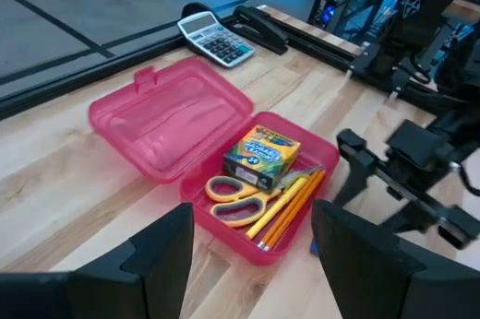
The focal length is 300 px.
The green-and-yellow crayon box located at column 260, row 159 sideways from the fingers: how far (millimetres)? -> My estimate is 35 mm to the right.
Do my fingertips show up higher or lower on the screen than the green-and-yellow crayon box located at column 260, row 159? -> The fingertips are lower in the picture.
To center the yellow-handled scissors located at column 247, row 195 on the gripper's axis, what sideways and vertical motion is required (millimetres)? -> The gripper should go 17 mm to the right and 114 mm down.
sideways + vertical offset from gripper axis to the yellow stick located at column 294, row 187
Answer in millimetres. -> Aligning the claw with the yellow stick located at column 294, row 187 in the end effector's frame takes 80 mm to the right and 110 mm down.
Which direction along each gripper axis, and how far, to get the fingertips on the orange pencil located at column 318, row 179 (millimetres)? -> The hand-frame displacement from the fingertips to the orange pencil located at column 318, row 179 is 119 mm to the right, 110 mm down and 291 mm forward.
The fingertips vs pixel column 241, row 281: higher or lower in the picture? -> In the picture, the fingertips appear higher than pixel column 241, row 281.
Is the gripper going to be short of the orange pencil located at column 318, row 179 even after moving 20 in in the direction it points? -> No
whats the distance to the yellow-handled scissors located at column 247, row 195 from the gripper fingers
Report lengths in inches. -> Close to 10.7 in.
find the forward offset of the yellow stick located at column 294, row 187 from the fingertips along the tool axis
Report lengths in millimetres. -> 263 mm ahead.
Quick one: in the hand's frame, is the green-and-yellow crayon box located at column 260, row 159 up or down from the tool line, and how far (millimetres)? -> Move 73 mm down.
